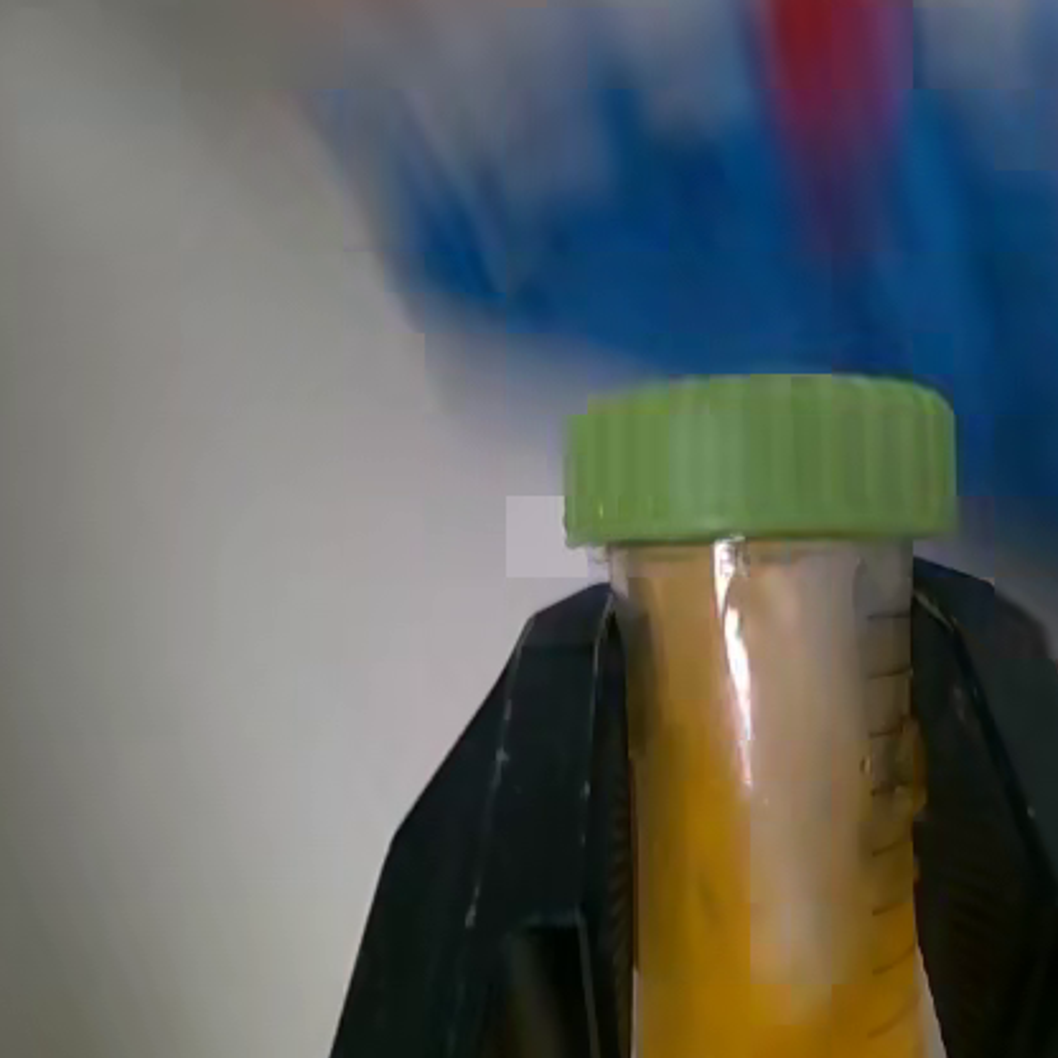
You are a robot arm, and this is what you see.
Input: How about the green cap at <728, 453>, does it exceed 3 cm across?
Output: No
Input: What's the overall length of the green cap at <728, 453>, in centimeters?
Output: Around 3 cm, longest side.
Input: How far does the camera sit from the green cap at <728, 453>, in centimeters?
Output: Roughly 8 cm.
